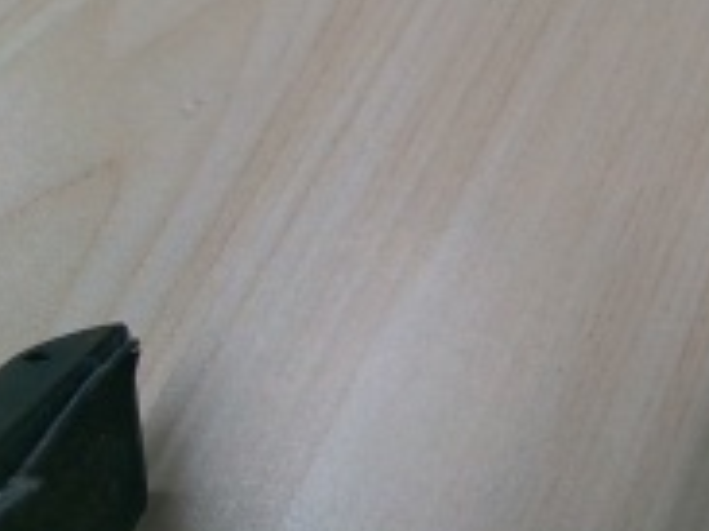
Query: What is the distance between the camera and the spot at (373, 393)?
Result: 108 mm
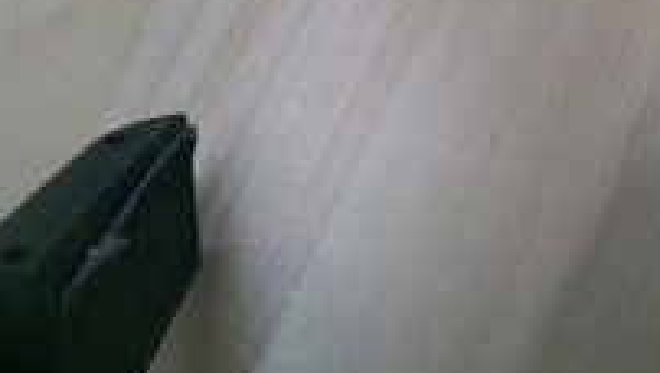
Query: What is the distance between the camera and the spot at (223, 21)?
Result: 120 mm
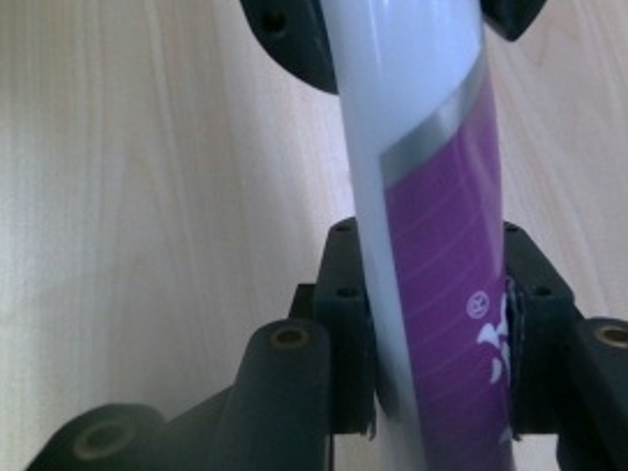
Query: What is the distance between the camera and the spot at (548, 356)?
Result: 74 mm
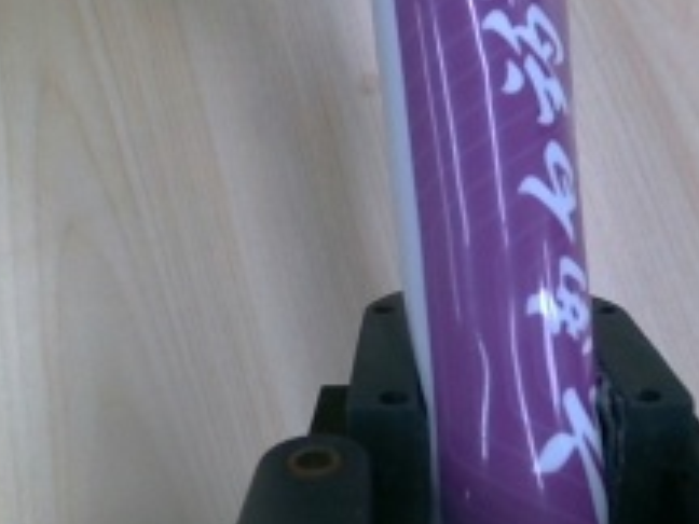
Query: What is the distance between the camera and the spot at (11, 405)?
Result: 169 mm
